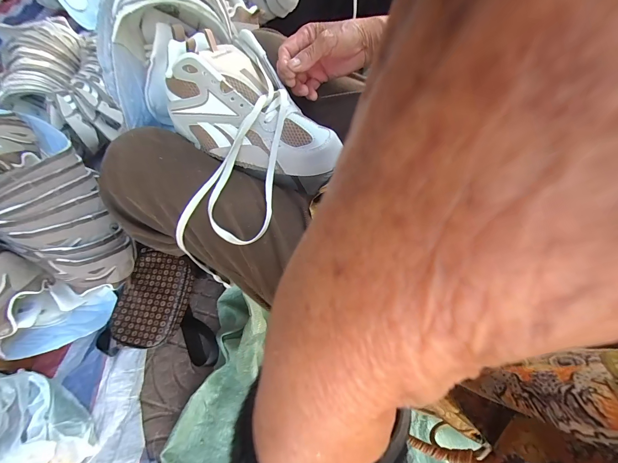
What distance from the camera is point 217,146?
14.07 inches

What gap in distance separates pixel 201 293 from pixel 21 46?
806 mm

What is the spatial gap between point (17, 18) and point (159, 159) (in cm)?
117.6

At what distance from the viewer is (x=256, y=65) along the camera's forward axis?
14.32 inches

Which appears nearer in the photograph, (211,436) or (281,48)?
(281,48)

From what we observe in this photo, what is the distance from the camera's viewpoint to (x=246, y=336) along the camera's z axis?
0.599 m

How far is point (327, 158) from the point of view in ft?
1.160

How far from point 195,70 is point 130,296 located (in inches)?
21.08

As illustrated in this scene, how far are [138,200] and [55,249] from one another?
0.313 m

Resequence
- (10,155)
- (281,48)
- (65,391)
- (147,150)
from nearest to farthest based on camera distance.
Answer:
(147,150) → (281,48) → (10,155) → (65,391)

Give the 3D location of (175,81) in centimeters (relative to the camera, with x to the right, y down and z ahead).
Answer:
(-15.2, -17.1, 32.8)

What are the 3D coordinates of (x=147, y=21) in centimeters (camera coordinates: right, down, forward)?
(-23.0, -29.8, 40.9)

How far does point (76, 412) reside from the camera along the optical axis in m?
0.573

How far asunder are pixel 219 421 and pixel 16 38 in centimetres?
108.0

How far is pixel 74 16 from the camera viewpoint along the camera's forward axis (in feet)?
3.307

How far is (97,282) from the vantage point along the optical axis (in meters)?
0.568

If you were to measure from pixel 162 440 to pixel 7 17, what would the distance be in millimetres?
1367

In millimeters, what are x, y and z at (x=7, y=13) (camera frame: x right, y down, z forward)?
(-991, -718, 946)

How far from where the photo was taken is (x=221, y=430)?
1.948 feet

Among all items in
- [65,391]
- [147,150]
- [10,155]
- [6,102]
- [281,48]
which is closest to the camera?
[147,150]

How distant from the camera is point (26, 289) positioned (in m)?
0.499

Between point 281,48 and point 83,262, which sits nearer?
point 281,48

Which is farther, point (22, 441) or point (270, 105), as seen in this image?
point (22, 441)
